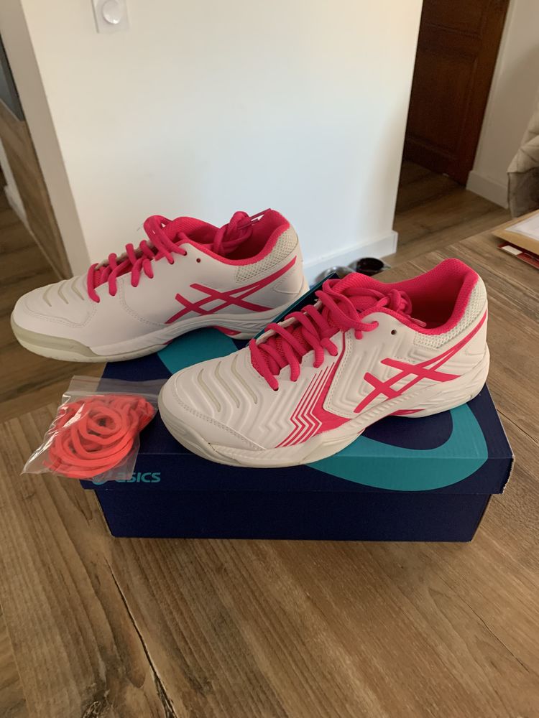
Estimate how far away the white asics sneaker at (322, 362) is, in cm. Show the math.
Edges: (164, 426), (486, 299)
True span across the view ~ 25.8 cm
Apparent span = sqrt((486 - 164)**2 + (426 - 299)**2) = 346 px
Focal length ~ 540 px
Depth = focal length * true span / apparent span = 540 * 25.8 / 346 = 40.3 cm
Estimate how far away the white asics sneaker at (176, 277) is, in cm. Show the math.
Edges: (12, 311), (303, 261)
True span across the view ~ 26.8 cm
Apparent span = sqrt((303 - 12)**2 + (311 - 261)**2) = 295 px
Depth = focal length * true span / apparent span = 540 * 26.8 / 295 = 49.1 cm
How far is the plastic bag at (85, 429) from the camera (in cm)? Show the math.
Edges: (23, 472), (164, 379)
True span across the view ~ 13.1 cm
Apparent span = sqrt((164 - 23)**2 + (472 - 379)**2) = 169 px
Depth = focal length * true span / apparent span = 540 * 13.1 / 169 = 41.9 cm
